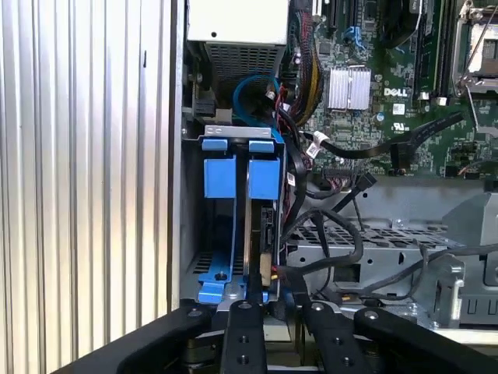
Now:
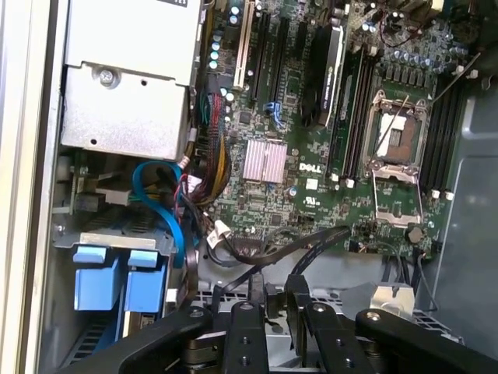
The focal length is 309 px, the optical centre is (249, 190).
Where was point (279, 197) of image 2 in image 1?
[366, 125]
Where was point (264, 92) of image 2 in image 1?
[342, 20]
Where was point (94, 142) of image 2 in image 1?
[214, 34]
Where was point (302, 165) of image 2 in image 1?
[386, 90]
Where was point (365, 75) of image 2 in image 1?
out of view
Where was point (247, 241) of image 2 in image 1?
[337, 171]
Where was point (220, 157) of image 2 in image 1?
[313, 69]
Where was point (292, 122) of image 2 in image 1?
[372, 47]
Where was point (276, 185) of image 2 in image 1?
[362, 112]
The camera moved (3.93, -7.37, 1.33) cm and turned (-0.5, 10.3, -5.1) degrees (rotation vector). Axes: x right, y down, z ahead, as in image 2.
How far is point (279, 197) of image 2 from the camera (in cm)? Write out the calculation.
Match in image 1: (366, 125)
Lens distortion: small
Without the rotation = (366, 125) rotated by (0.5, -10.3, 5.1) degrees = (311, 133)
Shift in y = 133 − 197 = -64 px
Pixels from centre = 133 − 190 = -57 px
Depth = (focal length × move down − pixels from centre × move ahead) ÷ shift = (309 × (-7.37) − (-57) × 1.33) ÷ (-64) = (-2277.33 − (-75.81)) ÷ (-64) = -2201.52 ÷ (-64) = 34.4 cm
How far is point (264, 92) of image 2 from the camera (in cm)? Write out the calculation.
Match in image 1: (342, 20)
Lens distortion: small
Without the rotation = (342, 20) rotated by (0.5, -10.3, 5.1) degrees = (298, 30)
Shift in y = 30 − 92 = -62 px
Pixels from centre = 30 − 190 = -160 px
Depth = (focal length × move down − pixels from centre × move ahead) ÷ shift = (309 × (-7.37) − (-160) × 1.33) ÷ (-62) = (-2277.33 − (-212.8)) ÷ (-62) = -2064.53 ÷ (-62) = 33.3 cm
